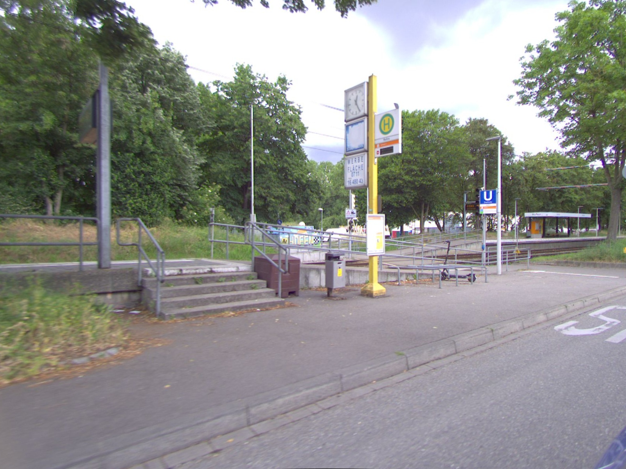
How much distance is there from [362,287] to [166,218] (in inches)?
572

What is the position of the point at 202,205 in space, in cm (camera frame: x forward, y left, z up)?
(2217, 623, 159)

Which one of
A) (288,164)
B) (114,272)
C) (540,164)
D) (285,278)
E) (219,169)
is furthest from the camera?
(540,164)

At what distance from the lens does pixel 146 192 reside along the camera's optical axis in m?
19.3

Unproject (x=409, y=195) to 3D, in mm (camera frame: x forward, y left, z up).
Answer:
(30898, -7767, 3033)

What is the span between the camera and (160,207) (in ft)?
66.1

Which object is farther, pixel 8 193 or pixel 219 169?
pixel 219 169

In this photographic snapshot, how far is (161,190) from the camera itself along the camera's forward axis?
64.7ft

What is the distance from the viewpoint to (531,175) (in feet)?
153

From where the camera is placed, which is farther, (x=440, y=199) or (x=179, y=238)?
(x=440, y=199)

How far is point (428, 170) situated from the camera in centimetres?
3356

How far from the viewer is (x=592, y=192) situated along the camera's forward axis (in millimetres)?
58799

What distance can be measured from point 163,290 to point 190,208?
688 inches

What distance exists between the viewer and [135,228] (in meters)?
18.6

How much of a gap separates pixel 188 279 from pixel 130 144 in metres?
13.6

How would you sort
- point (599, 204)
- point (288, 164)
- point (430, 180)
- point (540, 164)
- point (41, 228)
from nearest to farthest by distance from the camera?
point (41, 228), point (288, 164), point (430, 180), point (540, 164), point (599, 204)

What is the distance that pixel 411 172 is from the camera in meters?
32.3

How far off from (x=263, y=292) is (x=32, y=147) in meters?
15.3

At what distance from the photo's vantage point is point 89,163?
1795cm

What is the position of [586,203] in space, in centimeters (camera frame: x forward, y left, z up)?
(5829, -4232, 455)

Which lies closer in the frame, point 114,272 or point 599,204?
point 114,272

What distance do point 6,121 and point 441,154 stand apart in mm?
27453

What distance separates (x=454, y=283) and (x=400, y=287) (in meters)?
1.92
